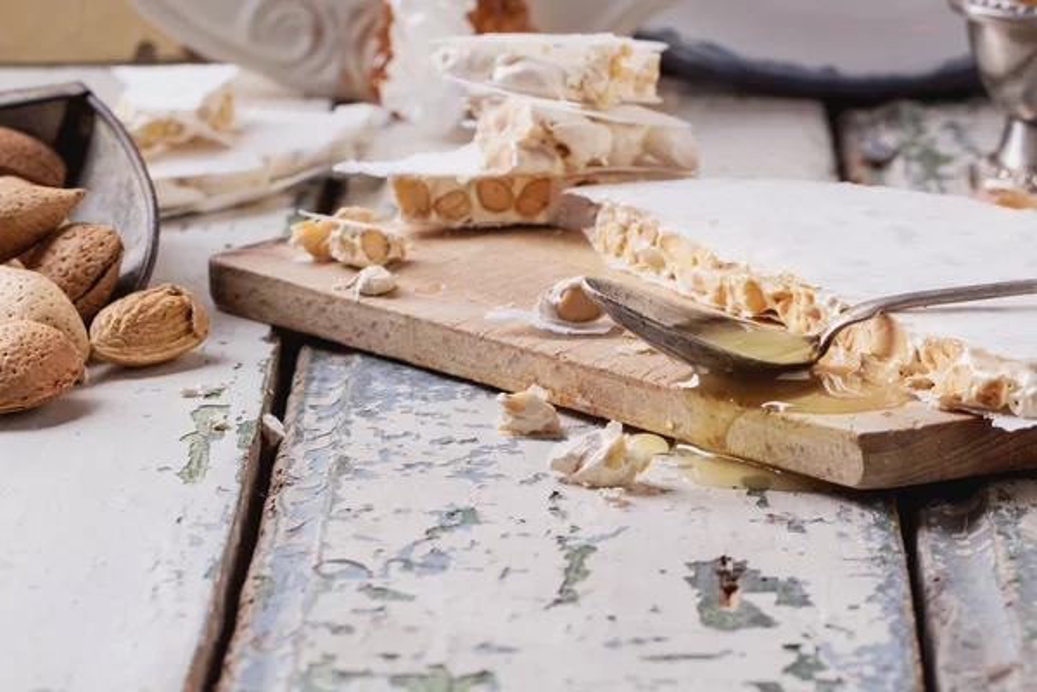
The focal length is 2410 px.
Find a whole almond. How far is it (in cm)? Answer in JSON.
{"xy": [149, 327], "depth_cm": 59.9}
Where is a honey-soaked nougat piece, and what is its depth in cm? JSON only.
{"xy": [493, 198], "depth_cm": 67.9}
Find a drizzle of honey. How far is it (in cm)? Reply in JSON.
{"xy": [738, 473], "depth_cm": 53.8}
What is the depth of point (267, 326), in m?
0.637
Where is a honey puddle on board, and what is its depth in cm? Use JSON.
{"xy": [802, 393], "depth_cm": 54.5}
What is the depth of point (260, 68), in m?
0.877
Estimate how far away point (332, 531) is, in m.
0.510
